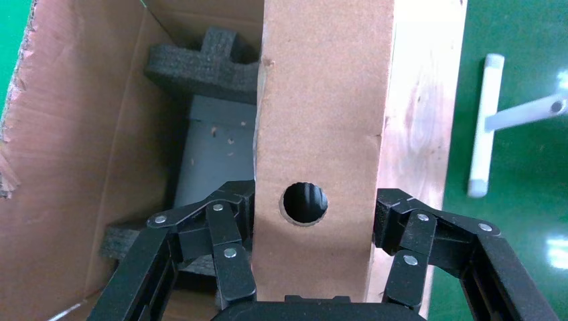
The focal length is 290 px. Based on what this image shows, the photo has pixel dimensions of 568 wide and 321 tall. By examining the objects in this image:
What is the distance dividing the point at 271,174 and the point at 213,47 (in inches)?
12.91

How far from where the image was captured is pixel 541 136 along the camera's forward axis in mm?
1142

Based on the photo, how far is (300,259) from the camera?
12.4 centimetres

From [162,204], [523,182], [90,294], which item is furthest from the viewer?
[523,182]

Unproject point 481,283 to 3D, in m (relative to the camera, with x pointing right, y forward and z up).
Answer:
(0.062, 0.092, -0.038)

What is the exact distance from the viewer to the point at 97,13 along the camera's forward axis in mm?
308

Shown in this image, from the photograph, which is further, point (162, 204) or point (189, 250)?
point (162, 204)

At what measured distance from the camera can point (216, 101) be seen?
1.519 feet

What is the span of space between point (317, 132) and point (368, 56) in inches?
1.41

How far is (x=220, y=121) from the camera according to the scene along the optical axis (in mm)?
465

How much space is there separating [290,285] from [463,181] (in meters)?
1.252

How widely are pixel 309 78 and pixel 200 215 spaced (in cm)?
7.0

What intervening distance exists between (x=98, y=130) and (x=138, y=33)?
0.454ft

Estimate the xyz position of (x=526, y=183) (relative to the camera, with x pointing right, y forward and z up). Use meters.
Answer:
(0.955, 1.146, -0.079)

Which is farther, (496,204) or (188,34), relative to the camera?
(496,204)

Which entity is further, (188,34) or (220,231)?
(188,34)

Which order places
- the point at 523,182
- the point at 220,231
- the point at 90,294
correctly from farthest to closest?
the point at 523,182
the point at 90,294
the point at 220,231

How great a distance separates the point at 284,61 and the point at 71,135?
0.954 feet

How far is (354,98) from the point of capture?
117 mm

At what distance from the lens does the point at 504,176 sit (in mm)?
1150

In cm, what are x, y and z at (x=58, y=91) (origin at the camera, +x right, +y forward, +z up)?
(-22.0, 28.0, 7.0)

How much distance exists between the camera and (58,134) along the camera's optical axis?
287mm

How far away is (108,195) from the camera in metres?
0.376
